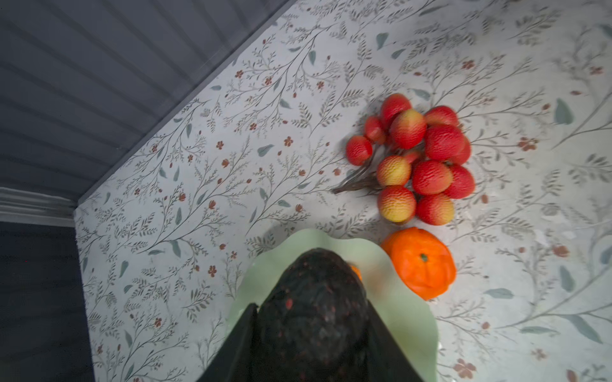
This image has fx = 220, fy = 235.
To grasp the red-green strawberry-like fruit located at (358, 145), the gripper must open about 3.4 centimetres.
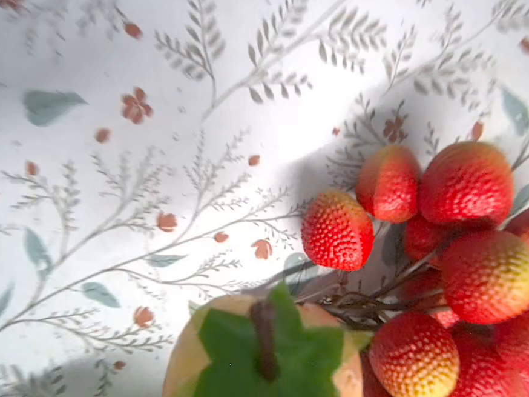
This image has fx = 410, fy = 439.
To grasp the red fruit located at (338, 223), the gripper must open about 3.5 centimetres.
